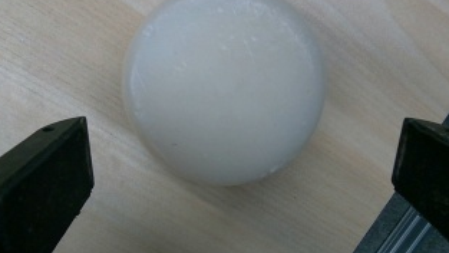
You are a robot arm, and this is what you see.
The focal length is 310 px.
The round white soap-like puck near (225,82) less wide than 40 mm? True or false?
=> False.
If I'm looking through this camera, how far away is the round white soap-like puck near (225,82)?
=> 9 cm.
